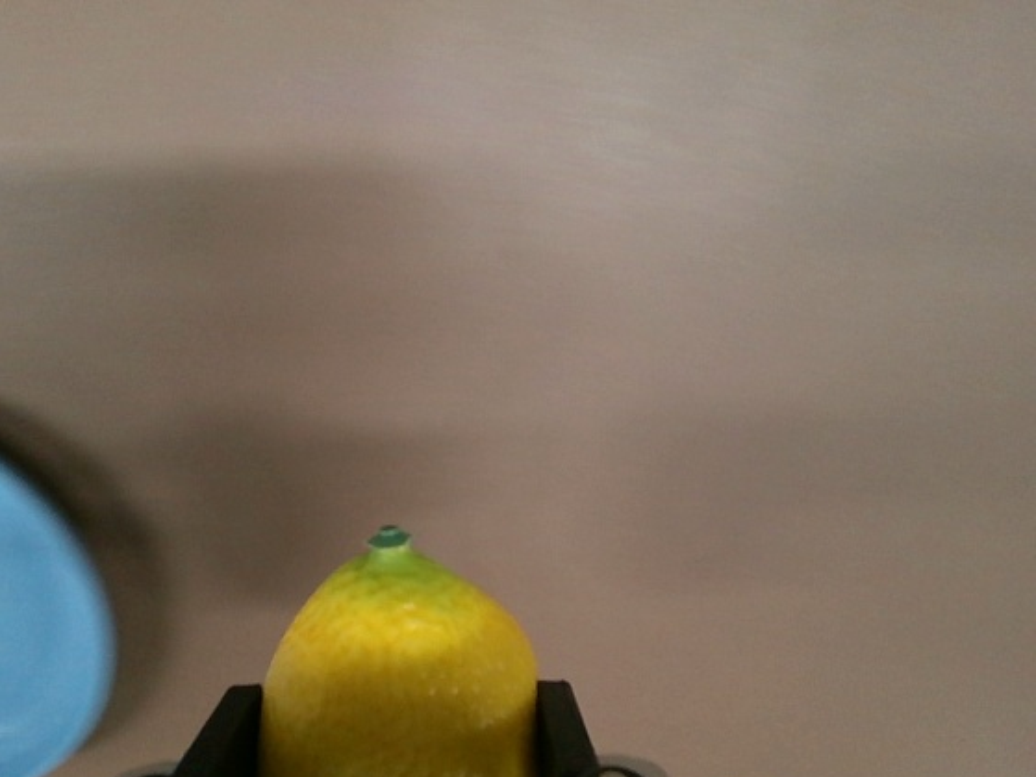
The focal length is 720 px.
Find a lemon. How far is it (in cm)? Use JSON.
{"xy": [395, 774], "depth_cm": 12.2}
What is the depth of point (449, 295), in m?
0.270
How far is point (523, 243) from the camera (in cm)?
26.4
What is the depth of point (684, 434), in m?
0.292
